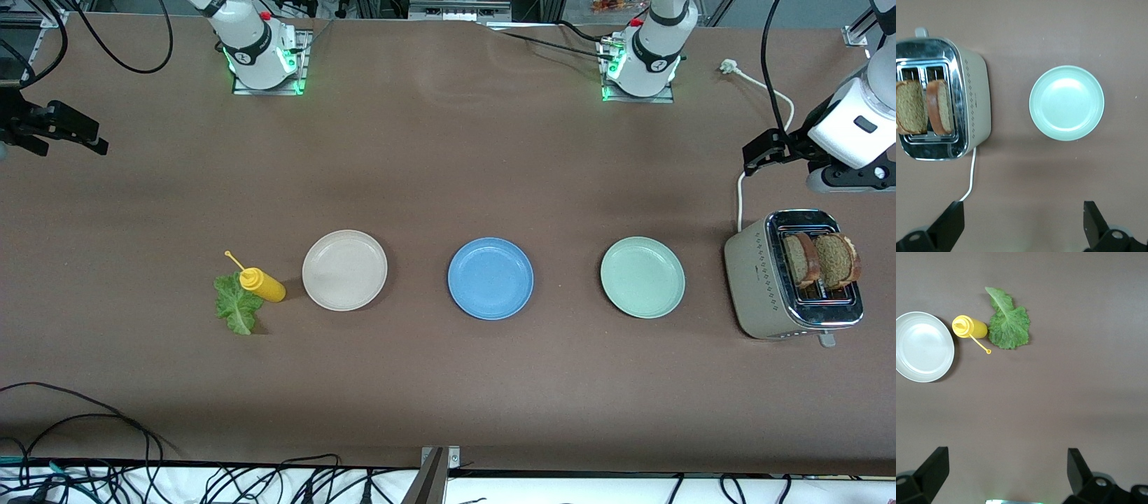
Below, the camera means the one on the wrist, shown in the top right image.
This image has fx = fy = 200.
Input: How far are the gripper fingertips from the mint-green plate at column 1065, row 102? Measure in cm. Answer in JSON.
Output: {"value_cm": 42.8}
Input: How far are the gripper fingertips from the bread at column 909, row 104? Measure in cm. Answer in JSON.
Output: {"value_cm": 35.3}
